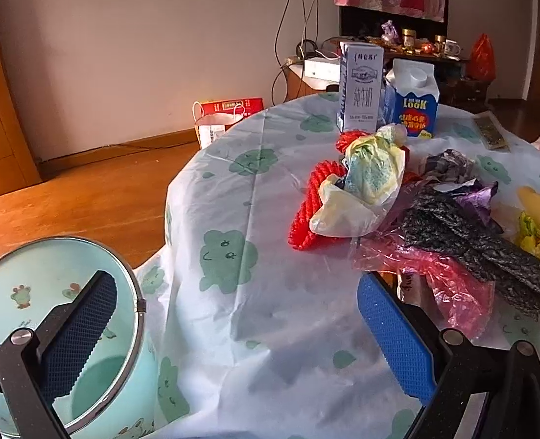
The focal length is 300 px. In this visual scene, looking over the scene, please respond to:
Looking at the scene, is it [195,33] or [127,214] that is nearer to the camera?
[127,214]

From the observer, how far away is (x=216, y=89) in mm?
1598

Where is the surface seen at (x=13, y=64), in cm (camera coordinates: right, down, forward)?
(-138.8, -82.0, 103.8)

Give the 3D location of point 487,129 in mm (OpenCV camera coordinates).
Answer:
(378, -139, 401)

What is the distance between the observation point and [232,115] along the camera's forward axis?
1412 mm

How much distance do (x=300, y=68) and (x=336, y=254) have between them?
1513 mm

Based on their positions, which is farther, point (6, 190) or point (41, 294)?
point (6, 190)

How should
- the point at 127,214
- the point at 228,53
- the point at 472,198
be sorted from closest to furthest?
the point at 472,198 → the point at 127,214 → the point at 228,53

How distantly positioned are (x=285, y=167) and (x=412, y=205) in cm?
18.1

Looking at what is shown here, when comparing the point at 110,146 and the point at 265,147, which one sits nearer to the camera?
the point at 265,147

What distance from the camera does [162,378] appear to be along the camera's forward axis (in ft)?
0.672

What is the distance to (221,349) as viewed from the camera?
18.2 cm

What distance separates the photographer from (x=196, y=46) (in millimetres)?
1401

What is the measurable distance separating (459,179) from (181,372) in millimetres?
333

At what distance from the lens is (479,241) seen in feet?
0.513

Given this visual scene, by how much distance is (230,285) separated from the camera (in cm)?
21.2

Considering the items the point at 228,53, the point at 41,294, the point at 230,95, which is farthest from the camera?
the point at 230,95

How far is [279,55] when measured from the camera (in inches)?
61.66

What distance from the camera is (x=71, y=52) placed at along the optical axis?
116.4 centimetres

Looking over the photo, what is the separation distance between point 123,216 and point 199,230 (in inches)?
44.54

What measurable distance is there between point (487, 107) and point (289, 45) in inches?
62.26

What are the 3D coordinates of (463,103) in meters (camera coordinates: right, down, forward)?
(1.355, -0.737, 1.646)

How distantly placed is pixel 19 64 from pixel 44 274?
5.296ft
